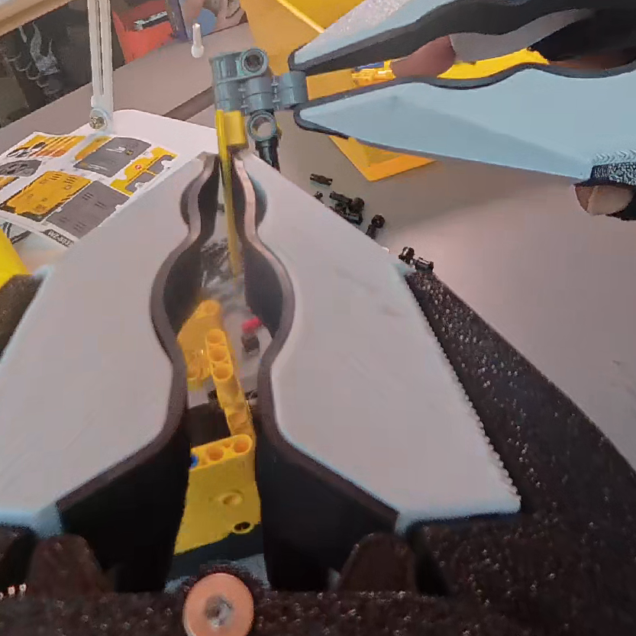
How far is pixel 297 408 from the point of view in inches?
3.08

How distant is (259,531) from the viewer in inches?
9.42

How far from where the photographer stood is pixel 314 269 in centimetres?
9.9

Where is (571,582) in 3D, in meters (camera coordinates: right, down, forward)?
(0.023, 0.024, 0.067)

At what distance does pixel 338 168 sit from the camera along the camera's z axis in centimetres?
42.7

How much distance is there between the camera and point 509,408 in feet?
0.269

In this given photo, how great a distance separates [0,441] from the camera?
0.228 ft

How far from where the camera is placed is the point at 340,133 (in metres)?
0.142

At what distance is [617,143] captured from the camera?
0.134 metres

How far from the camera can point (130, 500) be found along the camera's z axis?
69 mm
